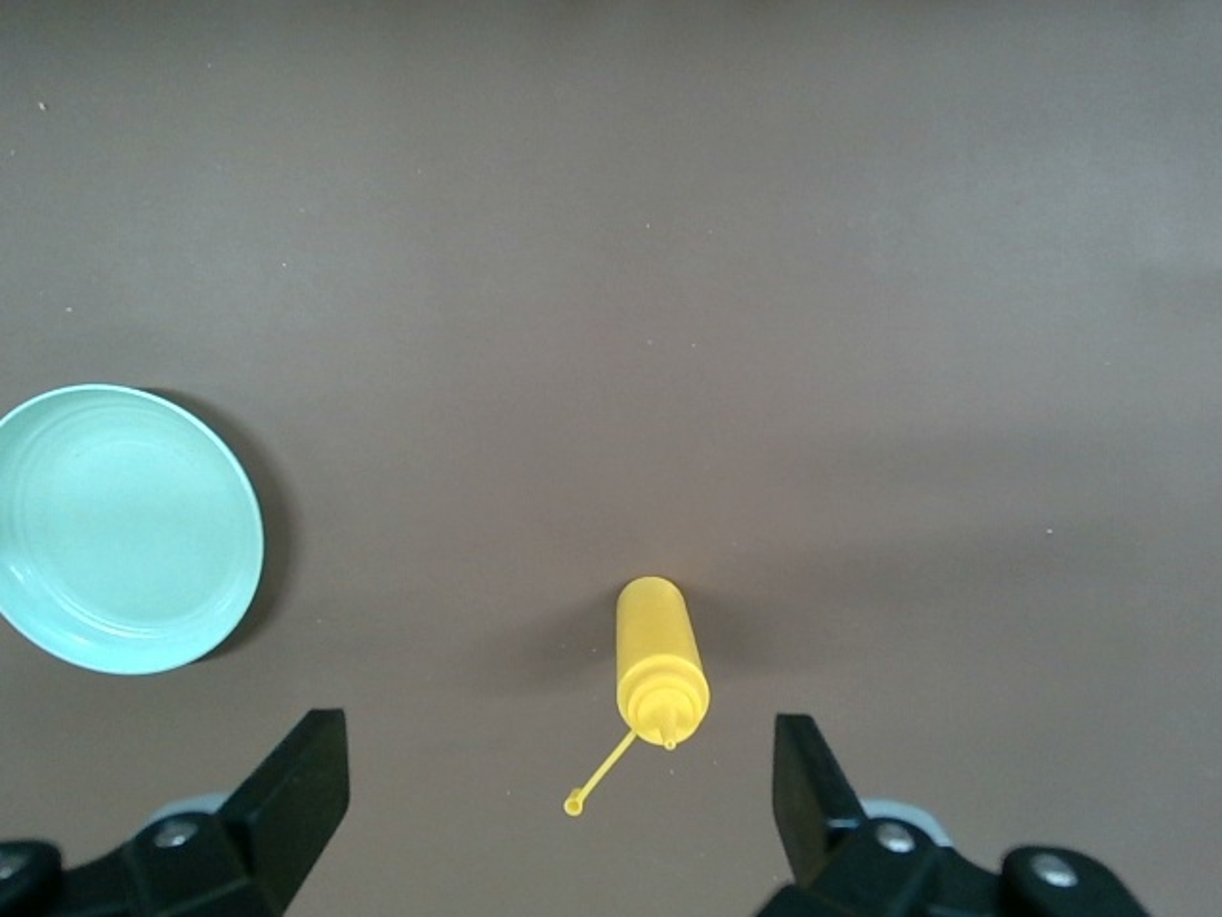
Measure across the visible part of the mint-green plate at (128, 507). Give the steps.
Physical size: about 19.6 cm
Edges: (131, 390), (131, 673)
Size in the image = 673 - 390 = 283 px
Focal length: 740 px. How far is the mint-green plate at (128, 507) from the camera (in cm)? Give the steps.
Depth = focal length * physical size / size in the image = 740 * 19.6 / 283 = 51.3 cm
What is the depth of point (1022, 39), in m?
0.452
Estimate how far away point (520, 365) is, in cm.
48.8
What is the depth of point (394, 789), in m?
0.544
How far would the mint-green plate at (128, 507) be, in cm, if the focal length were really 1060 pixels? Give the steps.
Depth = focal length * physical size / size in the image = 1060 * 19.6 / 283 = 73.4 cm
